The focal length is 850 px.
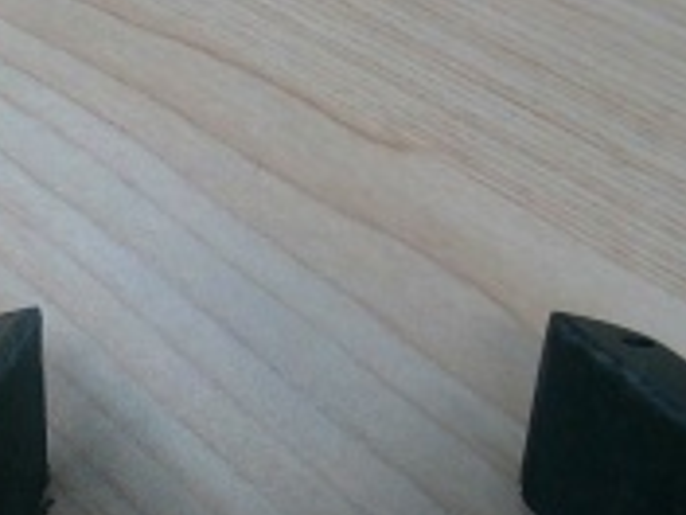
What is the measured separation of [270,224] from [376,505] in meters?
0.045

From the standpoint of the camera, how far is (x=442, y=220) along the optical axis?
13.1 centimetres

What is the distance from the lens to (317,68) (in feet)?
0.482

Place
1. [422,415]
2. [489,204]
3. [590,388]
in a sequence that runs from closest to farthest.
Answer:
[590,388] < [422,415] < [489,204]

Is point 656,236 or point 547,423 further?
point 656,236

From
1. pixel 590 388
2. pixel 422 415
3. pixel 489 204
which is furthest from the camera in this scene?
pixel 489 204

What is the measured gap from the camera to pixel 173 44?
14.6 cm

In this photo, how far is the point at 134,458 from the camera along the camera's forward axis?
0.103m

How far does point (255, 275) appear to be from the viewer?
0.121 metres

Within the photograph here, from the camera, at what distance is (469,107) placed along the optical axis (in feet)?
0.478

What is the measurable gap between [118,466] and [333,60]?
79mm

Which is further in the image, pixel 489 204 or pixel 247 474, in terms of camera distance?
pixel 489 204

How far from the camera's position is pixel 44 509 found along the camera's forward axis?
98mm

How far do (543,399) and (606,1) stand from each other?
0.097 m

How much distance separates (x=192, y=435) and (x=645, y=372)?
0.176 feet

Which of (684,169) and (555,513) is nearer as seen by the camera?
(555,513)

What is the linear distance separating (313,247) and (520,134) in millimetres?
41

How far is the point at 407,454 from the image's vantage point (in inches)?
4.27

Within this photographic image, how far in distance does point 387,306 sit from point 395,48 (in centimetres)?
5.2

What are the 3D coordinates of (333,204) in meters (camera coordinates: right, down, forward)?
(-0.002, -0.008, 0.130)

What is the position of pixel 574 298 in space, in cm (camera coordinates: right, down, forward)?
(3.2, 0.6, 12.6)

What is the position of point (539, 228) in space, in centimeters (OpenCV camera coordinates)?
(2.8, -0.4, 13.3)

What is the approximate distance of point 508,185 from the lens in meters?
0.137
